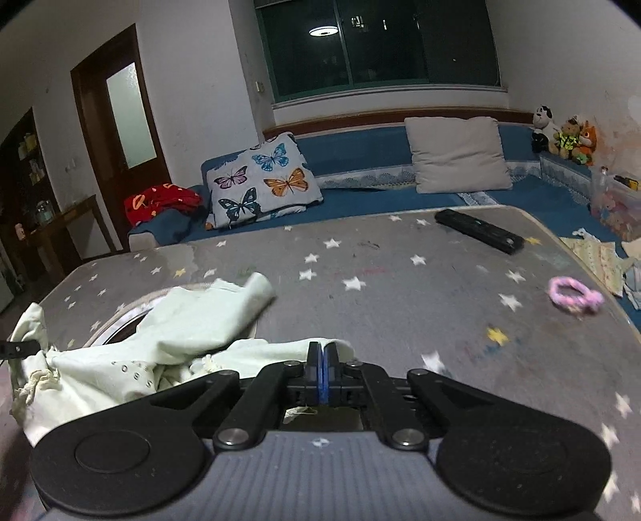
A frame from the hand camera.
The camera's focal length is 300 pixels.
How far into the scene is pixel [414, 340], counting from the camera?
a. 0.06 meters b. 0.10 meters c. 0.17 meters d. 0.28 meters
d
How far is pixel [282, 264] from where the picture was taken?
a. 0.27 meters b. 0.09 meters c. 0.15 meters d. 0.46 meters
d
Is pixel [242, 201] further away from the camera than pixel [506, 244]?
a. Yes b. No
a
Which is the closer of the two, pixel [112, 226] or pixel [190, 144]?
a. pixel [112, 226] b. pixel [190, 144]
b
Determine the distance from pixel [282, 264] to pixel [112, 226].
a. 4.94 meters b. 2.77 meters c. 15.66 meters d. 8.79 meters
b
Along the viewing direction, how far away is pixel [187, 135]?
a. 1.26 meters b. 1.85 meters
b
How far would I have to move to get from pixel [190, 144] to pixel [414, 340] in a straight line?
a. 2.19 meters b. 3.09 meters
a
Quick check: how far is pixel [187, 135] from pixel [242, 201]?
a. 0.40 meters b. 0.88 meters
b
